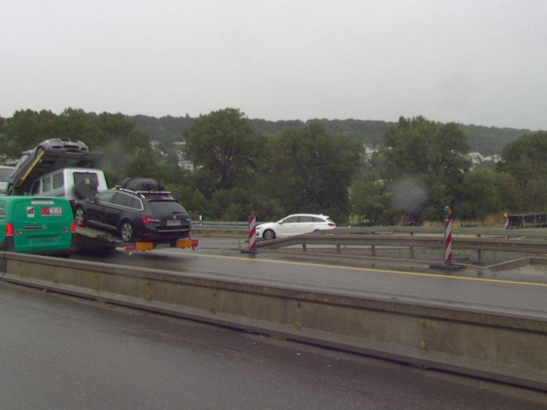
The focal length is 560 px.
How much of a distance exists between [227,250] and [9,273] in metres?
9.17

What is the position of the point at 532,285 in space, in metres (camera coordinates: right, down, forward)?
(4.93, 1.49, 10.53)

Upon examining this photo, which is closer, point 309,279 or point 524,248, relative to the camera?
point 309,279

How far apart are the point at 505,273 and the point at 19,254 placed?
10.5 m

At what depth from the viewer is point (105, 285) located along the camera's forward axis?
9131 mm

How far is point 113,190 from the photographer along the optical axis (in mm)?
20044

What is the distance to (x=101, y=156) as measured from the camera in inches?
825

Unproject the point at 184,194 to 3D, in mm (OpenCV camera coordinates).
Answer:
(-2693, -330, 17192)

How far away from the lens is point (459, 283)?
440 inches

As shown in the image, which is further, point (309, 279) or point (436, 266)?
point (436, 266)

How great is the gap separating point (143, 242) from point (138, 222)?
0.82 metres

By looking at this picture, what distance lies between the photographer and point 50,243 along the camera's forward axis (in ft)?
46.9

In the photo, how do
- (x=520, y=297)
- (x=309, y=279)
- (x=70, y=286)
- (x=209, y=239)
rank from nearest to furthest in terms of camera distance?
(x=520, y=297), (x=70, y=286), (x=309, y=279), (x=209, y=239)

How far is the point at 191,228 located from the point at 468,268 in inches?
299

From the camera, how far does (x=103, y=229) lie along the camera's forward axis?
18.2 metres

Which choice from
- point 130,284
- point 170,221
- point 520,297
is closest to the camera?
point 130,284

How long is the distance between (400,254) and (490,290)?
8.10 m

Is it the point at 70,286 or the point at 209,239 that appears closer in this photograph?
the point at 70,286

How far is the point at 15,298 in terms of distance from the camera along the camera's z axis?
11323mm

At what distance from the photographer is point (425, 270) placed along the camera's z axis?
13.8m

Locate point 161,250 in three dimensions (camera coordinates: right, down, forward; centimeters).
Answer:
(-313, 125, 1600)

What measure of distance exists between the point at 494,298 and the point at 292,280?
4.26 m

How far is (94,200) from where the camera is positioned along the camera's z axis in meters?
19.2
